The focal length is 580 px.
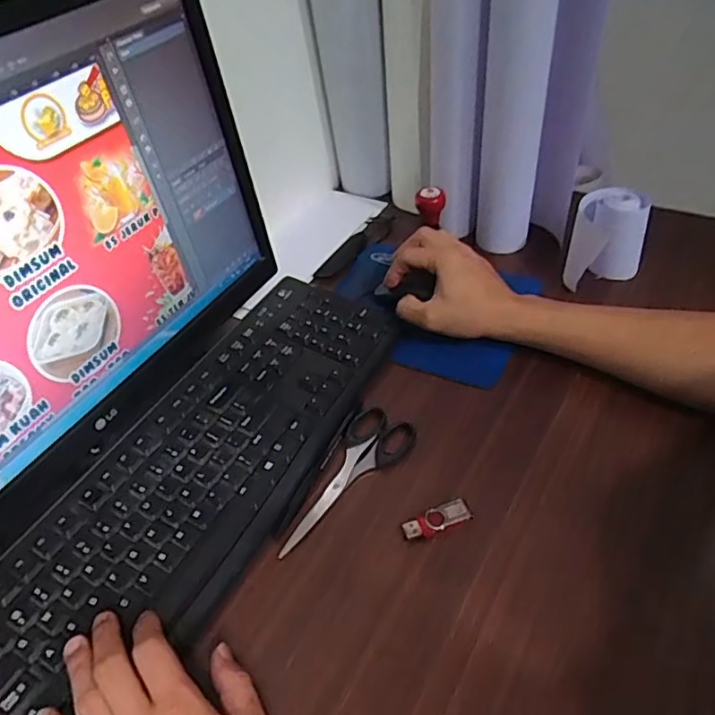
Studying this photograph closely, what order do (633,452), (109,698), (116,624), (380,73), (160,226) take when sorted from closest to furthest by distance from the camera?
1. (109,698)
2. (116,624)
3. (160,226)
4. (633,452)
5. (380,73)

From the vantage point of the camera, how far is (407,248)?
1.964ft

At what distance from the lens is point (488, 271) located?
582 mm

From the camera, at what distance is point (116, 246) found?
0.413m

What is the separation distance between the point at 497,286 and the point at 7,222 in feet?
1.341

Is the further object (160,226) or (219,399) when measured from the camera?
(219,399)

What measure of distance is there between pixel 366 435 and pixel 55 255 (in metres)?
0.279

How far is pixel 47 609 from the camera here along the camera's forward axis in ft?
1.311

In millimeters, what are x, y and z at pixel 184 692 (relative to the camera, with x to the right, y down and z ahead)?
(-98, 190, 329)

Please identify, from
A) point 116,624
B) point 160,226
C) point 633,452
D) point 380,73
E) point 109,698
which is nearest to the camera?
point 109,698

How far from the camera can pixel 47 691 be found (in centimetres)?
36.6

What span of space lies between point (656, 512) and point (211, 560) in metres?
0.341

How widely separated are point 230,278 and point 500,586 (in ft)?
1.117

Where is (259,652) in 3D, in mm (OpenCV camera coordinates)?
(-66, 199, 390)

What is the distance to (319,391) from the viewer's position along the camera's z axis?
534mm

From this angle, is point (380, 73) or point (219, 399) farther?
point (380, 73)

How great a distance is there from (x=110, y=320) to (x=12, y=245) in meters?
0.088

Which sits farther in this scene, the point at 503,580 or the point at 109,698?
the point at 503,580

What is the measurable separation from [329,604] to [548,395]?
26.7cm

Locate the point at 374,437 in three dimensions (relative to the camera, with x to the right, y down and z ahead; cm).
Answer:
(1.5, 7.0, 50.8)

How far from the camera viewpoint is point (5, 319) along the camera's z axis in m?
0.361

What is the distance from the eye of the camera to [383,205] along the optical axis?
800 mm

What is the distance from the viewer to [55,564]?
1.384 feet
